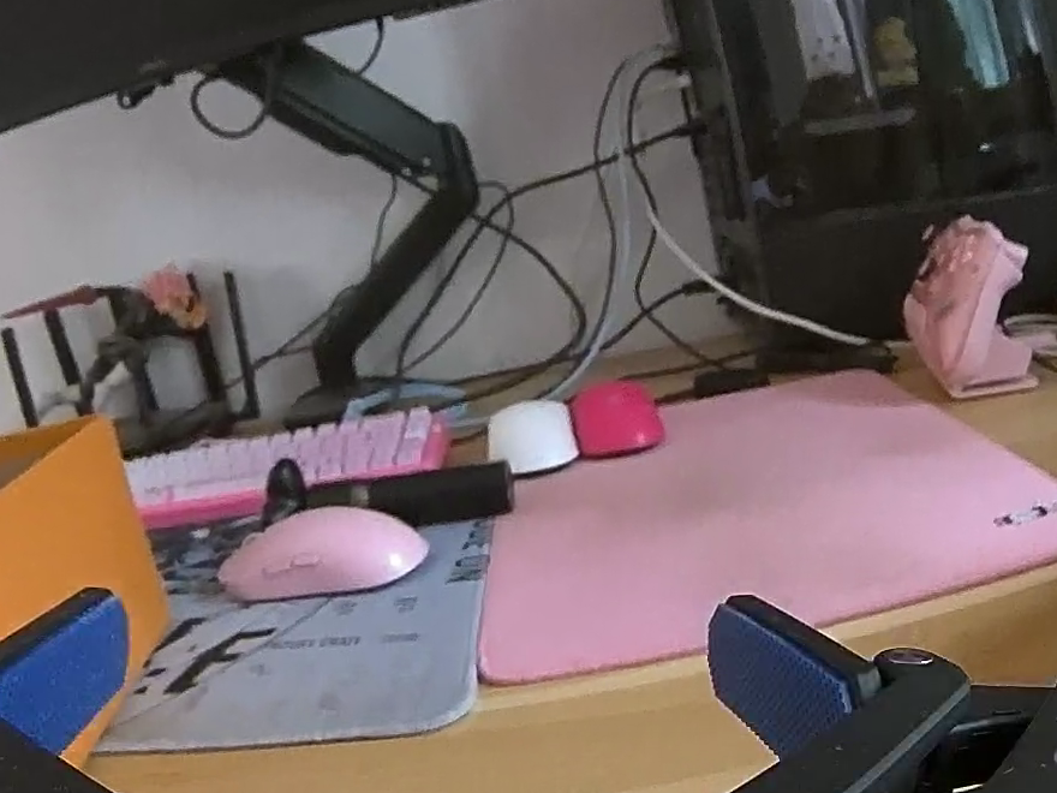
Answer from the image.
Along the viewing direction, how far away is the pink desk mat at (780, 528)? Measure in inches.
15.8 in
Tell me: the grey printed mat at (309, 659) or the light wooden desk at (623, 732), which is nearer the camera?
the light wooden desk
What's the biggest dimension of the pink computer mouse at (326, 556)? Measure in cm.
10.8 cm
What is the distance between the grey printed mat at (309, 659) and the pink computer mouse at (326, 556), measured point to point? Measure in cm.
7.0 cm
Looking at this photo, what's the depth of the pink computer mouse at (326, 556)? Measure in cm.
44.2 cm
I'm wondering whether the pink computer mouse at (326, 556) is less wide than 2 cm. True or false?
false
